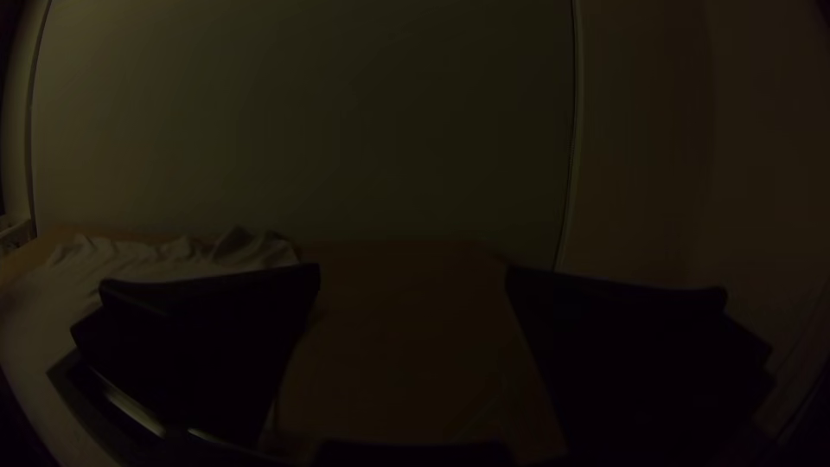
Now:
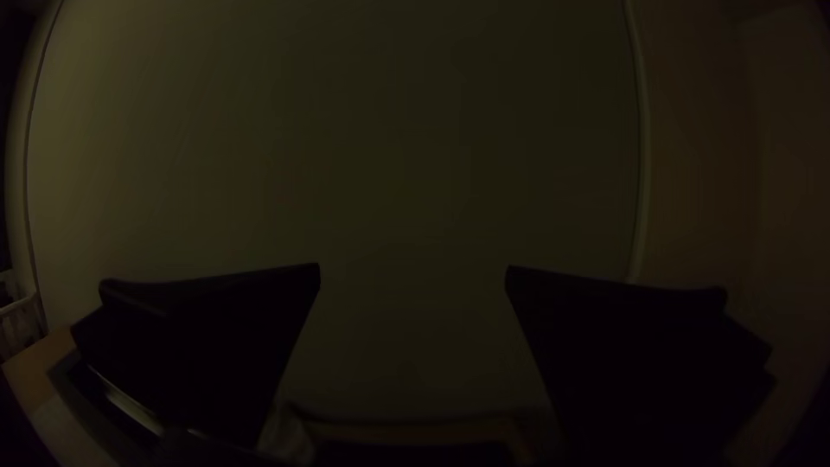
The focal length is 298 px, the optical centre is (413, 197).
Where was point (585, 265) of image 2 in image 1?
[528, 107]
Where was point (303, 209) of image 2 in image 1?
[304, 47]
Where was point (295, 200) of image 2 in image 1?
[299, 41]
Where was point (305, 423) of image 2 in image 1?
[287, 241]
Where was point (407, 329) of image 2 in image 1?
[380, 140]
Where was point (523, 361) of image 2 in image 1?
[482, 187]
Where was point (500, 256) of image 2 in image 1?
[453, 85]
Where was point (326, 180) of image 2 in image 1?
[323, 27]
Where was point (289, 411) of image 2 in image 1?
[272, 237]
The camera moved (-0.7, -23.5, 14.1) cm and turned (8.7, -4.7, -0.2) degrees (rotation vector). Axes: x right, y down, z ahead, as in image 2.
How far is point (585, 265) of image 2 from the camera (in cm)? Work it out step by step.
Match in image 1: (528, 107)
Lens distortion: too large to triangulate
Depth by eye: about 47.4 cm
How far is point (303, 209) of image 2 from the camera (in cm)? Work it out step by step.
Match in image 1: (304, 47)
Lens distortion: too large to triangulate
Depth by eye: about 42.0 cm
